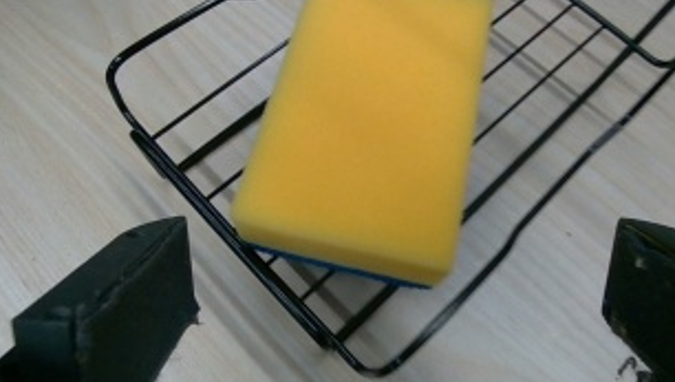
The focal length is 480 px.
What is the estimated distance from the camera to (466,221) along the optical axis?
0.702ft

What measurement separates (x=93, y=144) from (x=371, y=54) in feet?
0.470

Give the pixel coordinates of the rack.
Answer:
(186, 160)

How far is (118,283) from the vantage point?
0.230 ft

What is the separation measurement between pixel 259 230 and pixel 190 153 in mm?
98

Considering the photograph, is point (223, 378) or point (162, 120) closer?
point (223, 378)

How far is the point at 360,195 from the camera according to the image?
0.147m

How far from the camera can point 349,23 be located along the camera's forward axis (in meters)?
0.174

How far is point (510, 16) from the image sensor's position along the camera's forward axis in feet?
0.881

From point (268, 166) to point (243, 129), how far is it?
90mm

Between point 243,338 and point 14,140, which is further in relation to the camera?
point 14,140

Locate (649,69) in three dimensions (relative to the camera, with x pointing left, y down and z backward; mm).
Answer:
(-171, -66, -257)

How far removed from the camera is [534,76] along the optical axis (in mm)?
253

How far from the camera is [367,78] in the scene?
0.164 m

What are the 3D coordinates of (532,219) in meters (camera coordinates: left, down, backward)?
(-0.090, 0.013, -0.218)

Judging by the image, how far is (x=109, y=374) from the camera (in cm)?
6.6

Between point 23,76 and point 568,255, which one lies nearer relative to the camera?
point 568,255

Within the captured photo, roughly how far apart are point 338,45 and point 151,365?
0.126 metres
